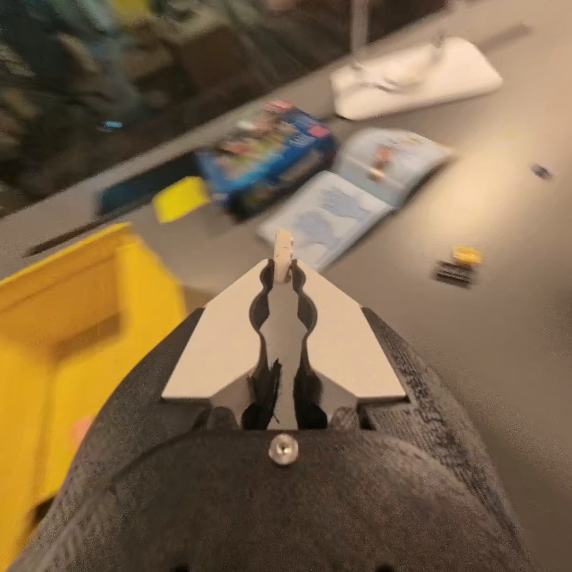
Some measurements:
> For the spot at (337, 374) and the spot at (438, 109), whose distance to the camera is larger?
spot at (438, 109)
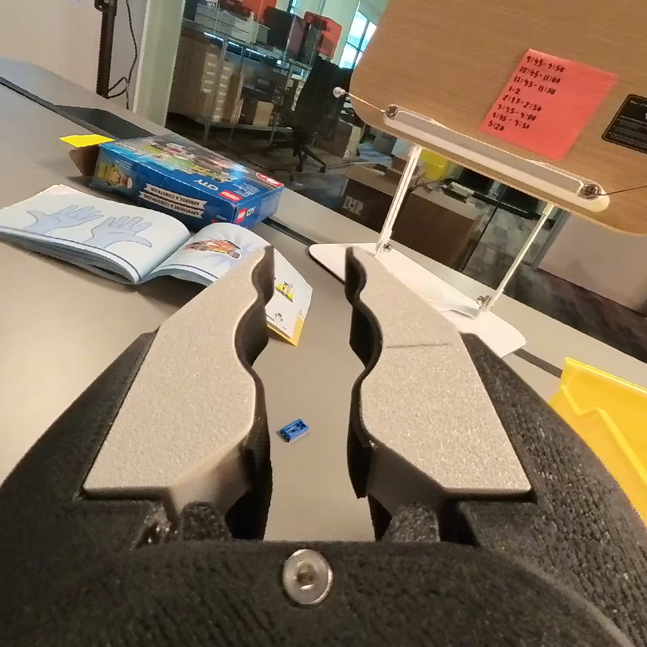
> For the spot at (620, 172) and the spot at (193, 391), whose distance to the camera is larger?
spot at (620, 172)
